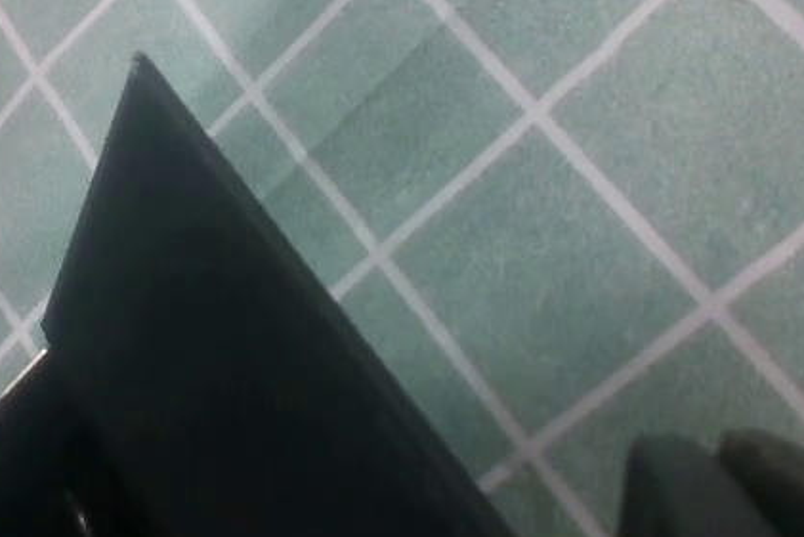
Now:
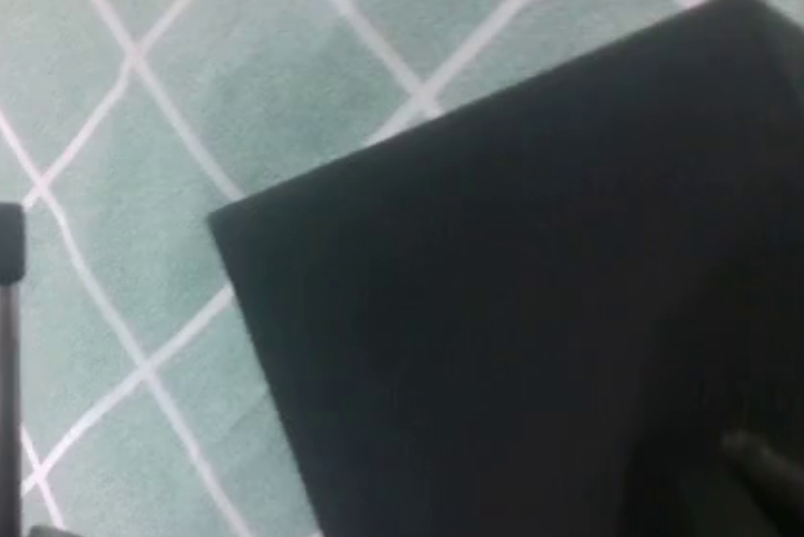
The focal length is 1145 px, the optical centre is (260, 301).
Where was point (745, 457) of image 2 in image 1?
on the gripper
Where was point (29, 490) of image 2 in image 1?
out of view
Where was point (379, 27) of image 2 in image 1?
out of view
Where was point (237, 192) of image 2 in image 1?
out of view
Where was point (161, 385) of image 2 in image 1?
out of view
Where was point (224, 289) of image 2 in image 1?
out of view
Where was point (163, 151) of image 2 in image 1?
out of view
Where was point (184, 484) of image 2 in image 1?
out of view
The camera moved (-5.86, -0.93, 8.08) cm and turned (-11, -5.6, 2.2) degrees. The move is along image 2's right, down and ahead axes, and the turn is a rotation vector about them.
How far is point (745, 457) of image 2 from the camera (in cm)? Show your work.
Match in image 1: it moves with the camera, so can't triangulate
Depth by eye ≈ 11.1 cm
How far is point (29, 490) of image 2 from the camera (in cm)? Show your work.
Match in image 1: out of view, so can't triangulate
Depth by eye ≈ 25.1 cm
